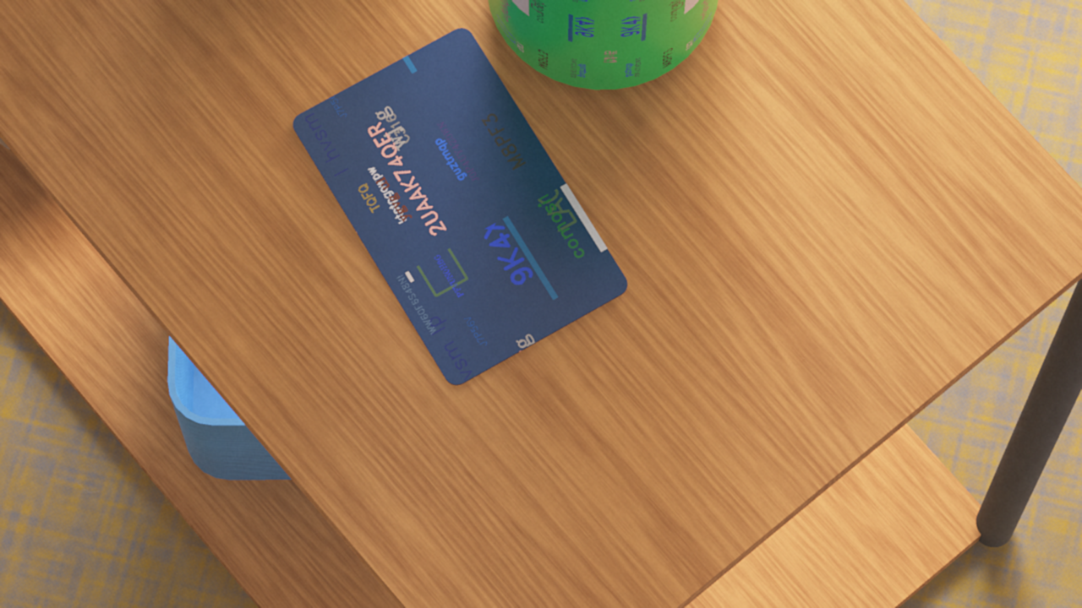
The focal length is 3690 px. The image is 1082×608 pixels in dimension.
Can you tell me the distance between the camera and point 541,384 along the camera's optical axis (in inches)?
37.33

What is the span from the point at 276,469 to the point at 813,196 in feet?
1.052

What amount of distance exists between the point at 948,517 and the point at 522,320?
0.325 metres

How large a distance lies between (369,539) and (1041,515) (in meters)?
0.376

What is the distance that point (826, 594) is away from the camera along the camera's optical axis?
1229mm

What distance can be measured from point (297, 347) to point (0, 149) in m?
0.356

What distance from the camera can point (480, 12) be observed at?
98.1 cm

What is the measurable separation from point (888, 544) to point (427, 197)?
0.326 m

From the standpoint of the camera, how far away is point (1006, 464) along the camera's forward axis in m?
1.159

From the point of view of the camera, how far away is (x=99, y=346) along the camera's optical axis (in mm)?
1256

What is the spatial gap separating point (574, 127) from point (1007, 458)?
0.250m

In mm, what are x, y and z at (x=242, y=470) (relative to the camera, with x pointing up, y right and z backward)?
(-56, -100, -1230)

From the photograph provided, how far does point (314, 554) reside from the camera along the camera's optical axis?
1233 millimetres

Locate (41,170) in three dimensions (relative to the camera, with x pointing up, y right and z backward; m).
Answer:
(0.035, -0.131, -0.967)

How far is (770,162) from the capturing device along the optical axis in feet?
3.174

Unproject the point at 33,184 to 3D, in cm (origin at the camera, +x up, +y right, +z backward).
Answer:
(4.1, -17.6, -127.5)

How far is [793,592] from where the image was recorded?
122.9 centimetres

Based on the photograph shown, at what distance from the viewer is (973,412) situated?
125.7cm
